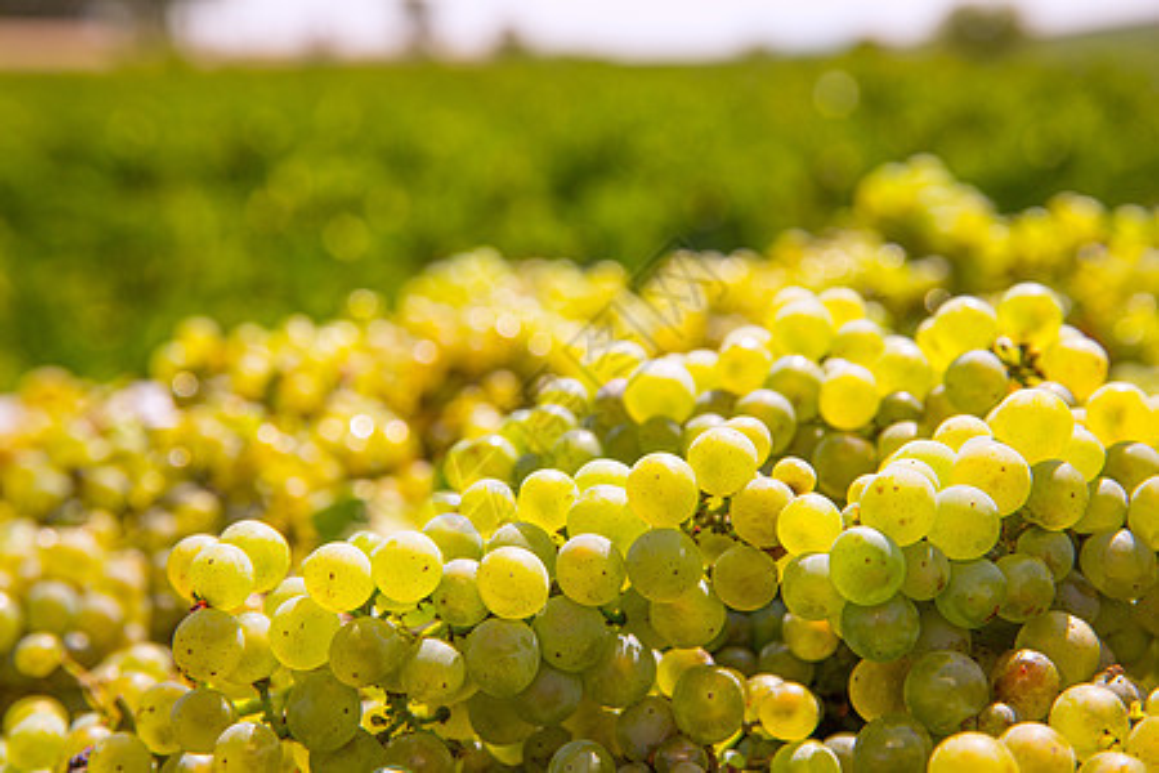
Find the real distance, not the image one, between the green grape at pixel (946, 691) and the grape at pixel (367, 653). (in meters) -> 0.099
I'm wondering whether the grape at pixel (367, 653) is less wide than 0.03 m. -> Yes
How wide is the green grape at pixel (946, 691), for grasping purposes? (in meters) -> 0.014
